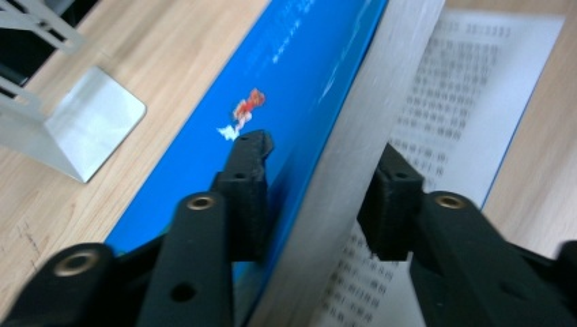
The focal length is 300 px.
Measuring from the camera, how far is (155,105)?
0.260 m

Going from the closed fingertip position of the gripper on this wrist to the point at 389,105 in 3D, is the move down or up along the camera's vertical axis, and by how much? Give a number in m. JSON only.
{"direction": "up", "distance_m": 0.018}

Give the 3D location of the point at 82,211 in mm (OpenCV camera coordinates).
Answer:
(-169, 39, 240)

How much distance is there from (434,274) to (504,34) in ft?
0.554

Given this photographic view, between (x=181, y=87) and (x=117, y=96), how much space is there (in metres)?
0.079

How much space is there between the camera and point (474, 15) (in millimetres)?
180

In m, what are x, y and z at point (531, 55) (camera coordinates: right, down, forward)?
(0.130, -0.058, 0.157)

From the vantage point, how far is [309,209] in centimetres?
8.3

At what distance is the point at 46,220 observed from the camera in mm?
252

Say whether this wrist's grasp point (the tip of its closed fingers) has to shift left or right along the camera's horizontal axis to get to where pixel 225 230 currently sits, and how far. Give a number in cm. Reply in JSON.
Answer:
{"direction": "left", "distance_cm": 2.4}

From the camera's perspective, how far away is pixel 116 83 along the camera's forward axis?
0.968 ft

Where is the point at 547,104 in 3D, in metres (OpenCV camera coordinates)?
(0.128, -0.029, 0.145)

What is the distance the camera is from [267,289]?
0.079 meters

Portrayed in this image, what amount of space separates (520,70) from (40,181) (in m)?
0.387

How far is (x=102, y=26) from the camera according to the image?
364 mm

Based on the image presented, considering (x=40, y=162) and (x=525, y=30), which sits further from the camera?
(x=40, y=162)

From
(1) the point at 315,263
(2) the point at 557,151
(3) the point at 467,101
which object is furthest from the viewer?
(3) the point at 467,101

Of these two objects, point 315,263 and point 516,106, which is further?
point 516,106

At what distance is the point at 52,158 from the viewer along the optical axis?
253 mm

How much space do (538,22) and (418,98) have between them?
0.248 ft

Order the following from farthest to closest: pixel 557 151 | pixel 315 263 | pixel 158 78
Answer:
1. pixel 158 78
2. pixel 557 151
3. pixel 315 263

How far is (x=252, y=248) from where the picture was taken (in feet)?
0.271

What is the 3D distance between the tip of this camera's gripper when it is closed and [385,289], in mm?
73

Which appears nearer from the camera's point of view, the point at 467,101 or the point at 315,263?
the point at 315,263

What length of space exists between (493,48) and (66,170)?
326 millimetres

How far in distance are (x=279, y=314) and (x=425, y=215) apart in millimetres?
45

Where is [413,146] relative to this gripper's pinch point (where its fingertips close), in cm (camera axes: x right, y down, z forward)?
(5.8, -1.1, 5.0)
